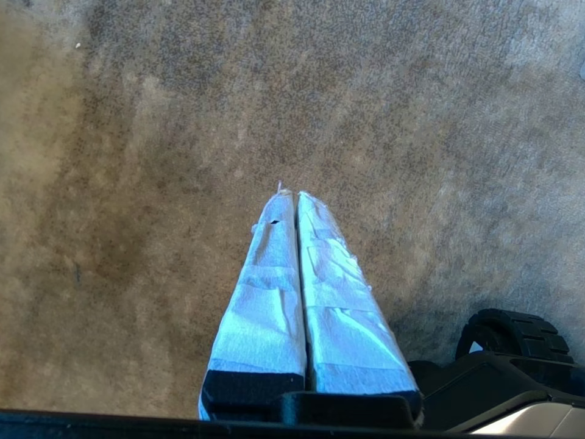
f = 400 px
<question>1 m — is the point at column 180, row 214 closer than that to the camera? True or false?</question>
<answer>true</answer>
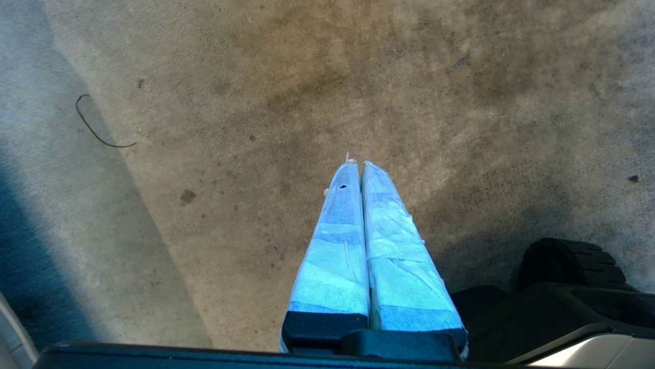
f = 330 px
<question>0.3 m — is the point at column 516, row 209 closer than that to the camera? True or false?</question>
<answer>false</answer>
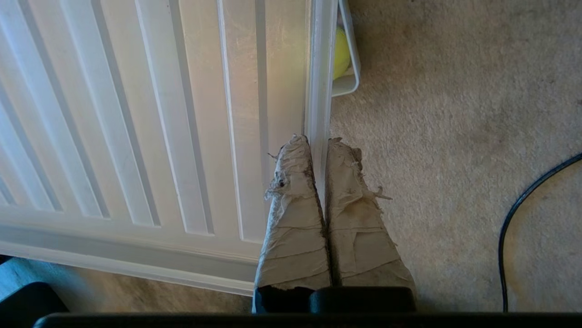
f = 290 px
<question>0.5 m — is the point at column 475, row 156 closer than that to the camera? True or false?</question>
<answer>true</answer>
